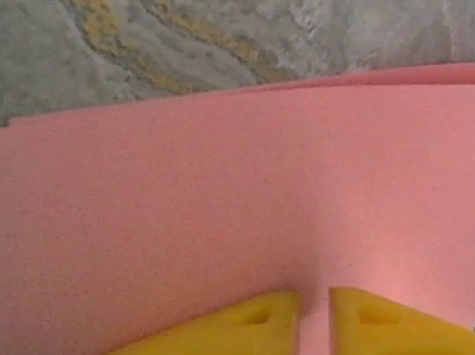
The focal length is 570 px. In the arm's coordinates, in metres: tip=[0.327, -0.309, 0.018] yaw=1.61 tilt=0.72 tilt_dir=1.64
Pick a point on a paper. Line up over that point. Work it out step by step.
Paper: at (133, 217)
Going straight down, the gripper lands at: (306, 315)
Offset right in the image ≈ -0.026 m
Offset up in the image ≈ 0.032 m
Image right, in the arm's axes = (cos(yaw), sin(yaw)) = (cos(1.61), sin(1.61)) = (-0.039, 0.999)
Image up, in the arm's axes = (-sin(yaw), cos(yaw)) = (-0.999, -0.039)
Move = offset right × image right + offset up × image up = -0.026 × (-0.039, 0.999) + 0.032 × (-0.999, -0.039) = (-0.031, -0.027) m
Goal = tip + move = (0.327, -0.309) + (-0.031, -0.027) = (0.296, -0.336) m
Distance to move = √((-0.031)² + (-0.027)²) = 0.041 m
Lined up before the move (within 0.02 m)? 0.041 ≥ 0.02, so no
